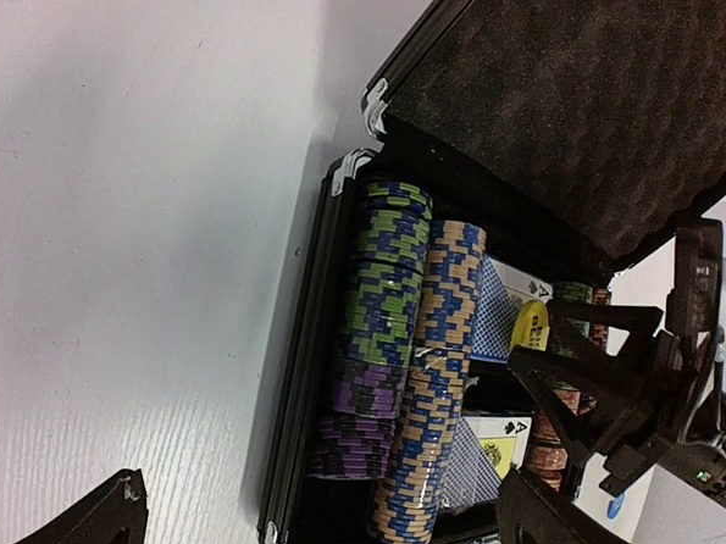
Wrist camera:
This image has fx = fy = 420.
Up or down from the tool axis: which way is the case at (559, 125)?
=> Up.
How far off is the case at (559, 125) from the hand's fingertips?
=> About 22.7 centimeters.
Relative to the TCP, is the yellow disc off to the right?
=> Yep.
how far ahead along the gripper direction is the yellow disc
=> About 13.7 centimeters.
